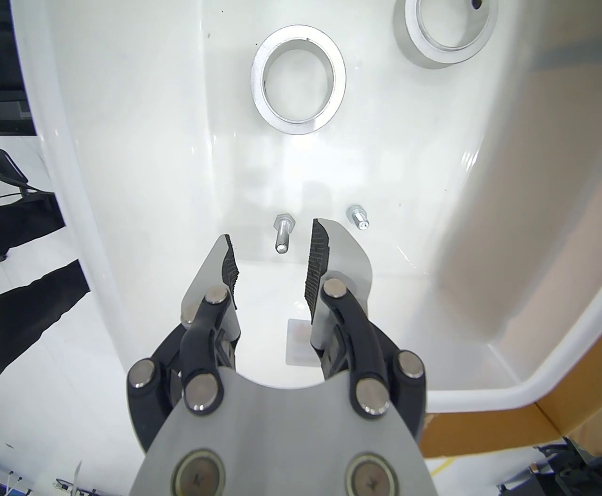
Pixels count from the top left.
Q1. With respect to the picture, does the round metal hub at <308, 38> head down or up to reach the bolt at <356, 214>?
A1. down

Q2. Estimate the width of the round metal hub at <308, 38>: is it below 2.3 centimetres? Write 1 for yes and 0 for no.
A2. 0

